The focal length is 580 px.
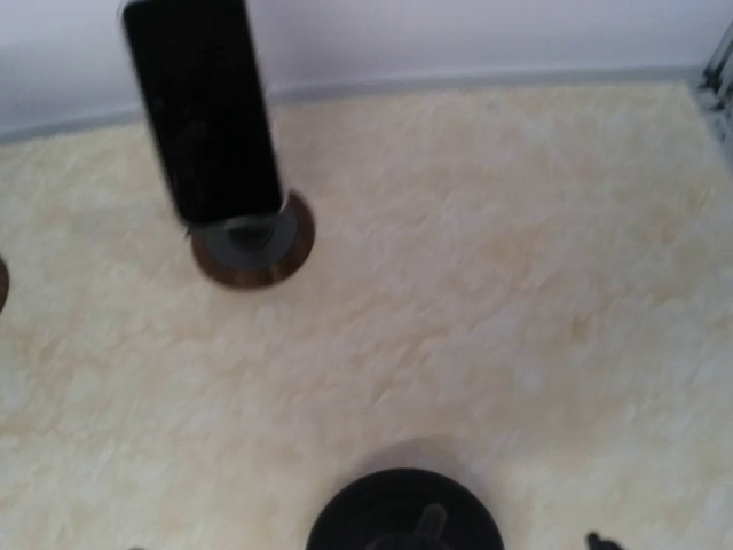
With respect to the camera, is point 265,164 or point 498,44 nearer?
point 265,164

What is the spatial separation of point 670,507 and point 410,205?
0.28 metres

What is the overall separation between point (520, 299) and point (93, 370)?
309 mm

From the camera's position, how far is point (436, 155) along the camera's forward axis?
0.47m

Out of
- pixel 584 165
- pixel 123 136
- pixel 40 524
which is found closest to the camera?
pixel 40 524

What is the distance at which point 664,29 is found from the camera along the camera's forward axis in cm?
49.1

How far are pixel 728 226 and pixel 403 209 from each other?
0.27 metres

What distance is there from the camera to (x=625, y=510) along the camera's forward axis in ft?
1.09

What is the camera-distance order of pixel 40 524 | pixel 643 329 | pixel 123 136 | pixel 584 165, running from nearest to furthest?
pixel 40 524, pixel 643 329, pixel 584 165, pixel 123 136

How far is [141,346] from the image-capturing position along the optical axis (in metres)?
0.40

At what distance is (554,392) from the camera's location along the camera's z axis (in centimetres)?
37.3

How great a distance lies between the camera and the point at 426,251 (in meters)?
0.43

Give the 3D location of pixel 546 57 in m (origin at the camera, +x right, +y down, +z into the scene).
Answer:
(0.176, -0.206, 0.519)

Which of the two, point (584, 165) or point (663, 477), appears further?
point (584, 165)

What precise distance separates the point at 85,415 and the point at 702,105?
60.5cm

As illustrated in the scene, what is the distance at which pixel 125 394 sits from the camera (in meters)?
0.38

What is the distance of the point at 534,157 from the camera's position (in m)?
0.47

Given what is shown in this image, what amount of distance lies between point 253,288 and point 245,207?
7.3 cm

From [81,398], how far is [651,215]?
17.79 inches

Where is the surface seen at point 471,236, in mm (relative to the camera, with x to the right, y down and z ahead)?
(83, -29, 433)

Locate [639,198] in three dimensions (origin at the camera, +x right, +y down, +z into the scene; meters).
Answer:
(0.227, -0.062, 0.446)

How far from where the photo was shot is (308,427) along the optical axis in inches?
14.51

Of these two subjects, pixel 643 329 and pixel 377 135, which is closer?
pixel 643 329
